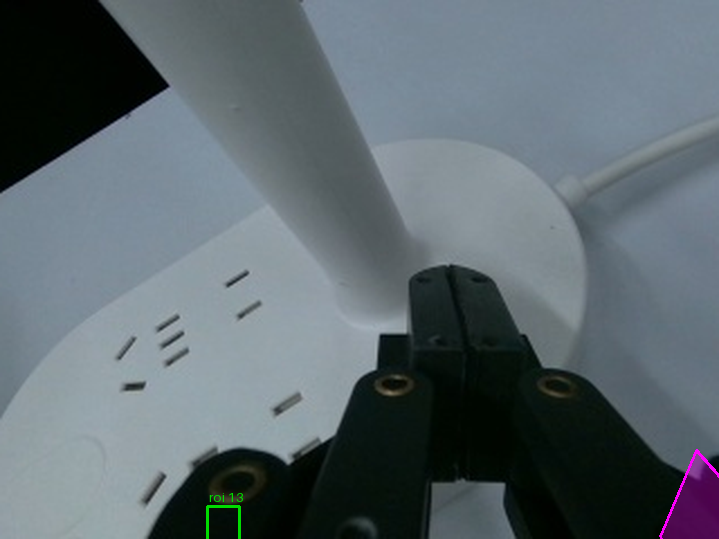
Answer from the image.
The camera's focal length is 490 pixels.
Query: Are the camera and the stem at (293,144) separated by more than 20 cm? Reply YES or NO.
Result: NO
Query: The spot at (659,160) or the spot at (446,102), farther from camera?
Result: the spot at (446,102)
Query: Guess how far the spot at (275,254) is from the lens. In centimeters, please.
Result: around 15.1 cm
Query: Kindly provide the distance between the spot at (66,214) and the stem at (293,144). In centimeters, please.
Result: around 22.7 cm
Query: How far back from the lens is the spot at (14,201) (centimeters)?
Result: around 28.2 cm
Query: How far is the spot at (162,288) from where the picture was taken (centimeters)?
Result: around 16.0 cm
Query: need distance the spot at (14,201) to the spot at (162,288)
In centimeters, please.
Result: around 18.1 cm
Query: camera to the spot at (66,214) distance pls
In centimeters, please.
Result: around 25.9 cm
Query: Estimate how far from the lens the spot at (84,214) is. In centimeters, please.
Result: around 25.4 cm
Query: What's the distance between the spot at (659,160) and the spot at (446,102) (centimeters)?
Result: around 8.9 cm
